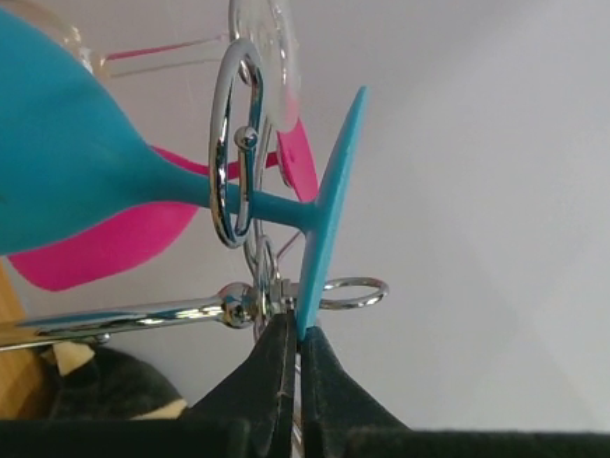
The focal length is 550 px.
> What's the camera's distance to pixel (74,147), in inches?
5 inches
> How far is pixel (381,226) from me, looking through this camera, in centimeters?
54 centimeters
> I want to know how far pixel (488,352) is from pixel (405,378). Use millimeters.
97 millimeters
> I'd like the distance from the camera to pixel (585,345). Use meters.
0.58 meters
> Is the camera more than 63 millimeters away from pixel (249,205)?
yes
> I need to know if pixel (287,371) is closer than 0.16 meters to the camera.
yes
